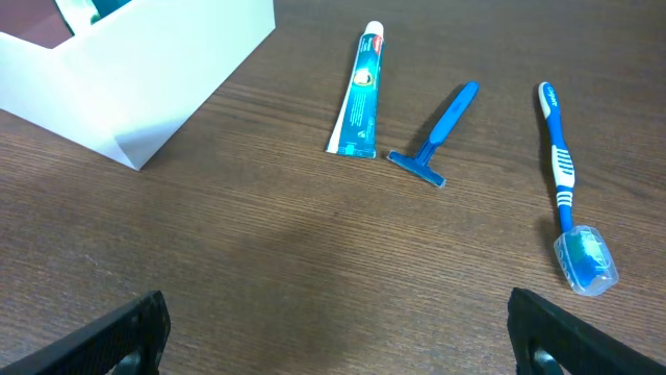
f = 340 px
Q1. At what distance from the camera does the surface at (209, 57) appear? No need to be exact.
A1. Approx. 25 centimeters.

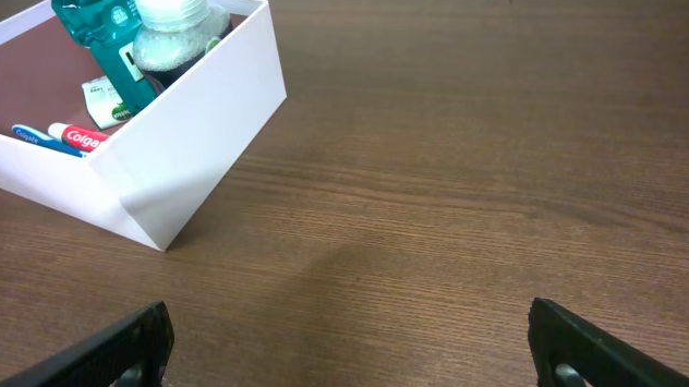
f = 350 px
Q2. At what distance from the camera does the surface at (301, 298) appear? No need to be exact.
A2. Approx. 22 centimeters.

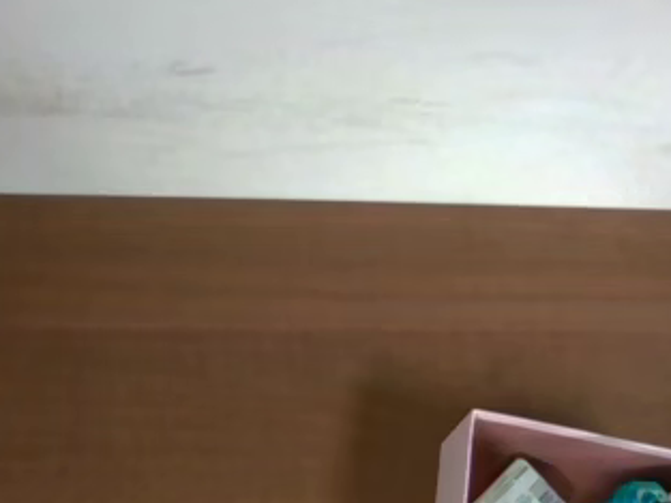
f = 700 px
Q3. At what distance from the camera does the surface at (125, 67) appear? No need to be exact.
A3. Approx. 57 centimeters.

